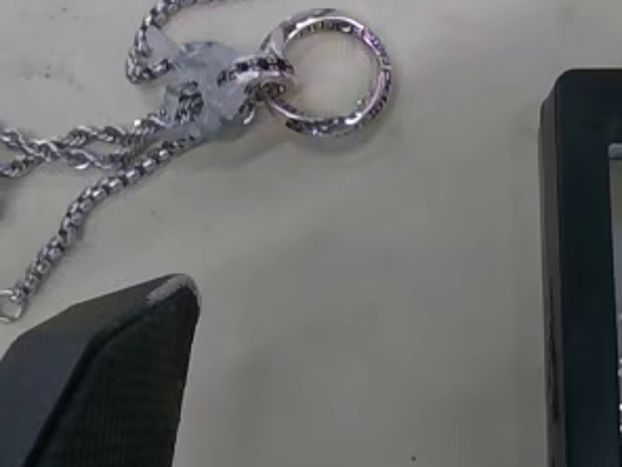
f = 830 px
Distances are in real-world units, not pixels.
### Tell me how far it is between the spot at pixel (32, 156) and the spot at pixel (93, 190).
approximately 0.01 m

### Determine whether the spot at pixel (366, 19) or the spot at pixel (604, 381) is closer to the camera.
the spot at pixel (604, 381)

### depth of the spot at pixel (32, 156)
approximately 0.13 m

### Guess how far the spot at pixel (93, 190) is from the lens.
approximately 0.13 m

